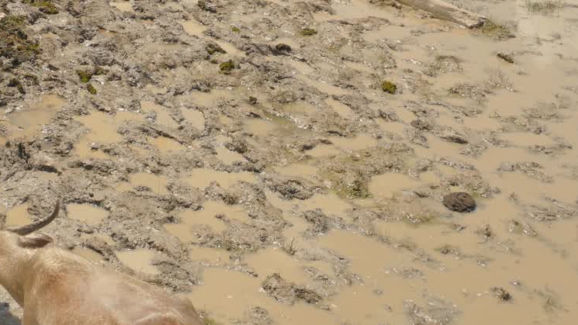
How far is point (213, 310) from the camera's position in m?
6.98

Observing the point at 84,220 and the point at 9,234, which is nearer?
the point at 9,234

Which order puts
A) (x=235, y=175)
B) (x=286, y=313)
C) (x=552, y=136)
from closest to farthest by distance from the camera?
(x=286, y=313) < (x=235, y=175) < (x=552, y=136)

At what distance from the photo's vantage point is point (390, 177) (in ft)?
31.1

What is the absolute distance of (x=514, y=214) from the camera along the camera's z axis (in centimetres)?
909

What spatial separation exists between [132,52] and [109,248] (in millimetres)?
4682

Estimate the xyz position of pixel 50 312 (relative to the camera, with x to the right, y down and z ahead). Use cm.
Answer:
(-178, 112, 519)

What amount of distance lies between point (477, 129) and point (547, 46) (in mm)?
3714

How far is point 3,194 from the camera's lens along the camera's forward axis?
26.0 feet

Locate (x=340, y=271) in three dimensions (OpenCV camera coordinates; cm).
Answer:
(55, 117, 778)

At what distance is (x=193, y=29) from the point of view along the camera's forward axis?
12369mm

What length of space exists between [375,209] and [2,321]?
452 cm

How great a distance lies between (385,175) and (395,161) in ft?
1.15

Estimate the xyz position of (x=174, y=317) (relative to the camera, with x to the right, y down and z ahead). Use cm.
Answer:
(-78, 105, 479)

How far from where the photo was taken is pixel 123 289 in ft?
16.8

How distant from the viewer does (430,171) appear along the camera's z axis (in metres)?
9.70

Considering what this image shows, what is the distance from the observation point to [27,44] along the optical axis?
35.5ft

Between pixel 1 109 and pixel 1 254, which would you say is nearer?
pixel 1 254

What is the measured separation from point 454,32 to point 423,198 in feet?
18.3

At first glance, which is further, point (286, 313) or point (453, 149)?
point (453, 149)

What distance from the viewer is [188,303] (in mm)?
5317

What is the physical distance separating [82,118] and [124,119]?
566 mm

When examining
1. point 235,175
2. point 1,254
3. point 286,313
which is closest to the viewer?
point 1,254
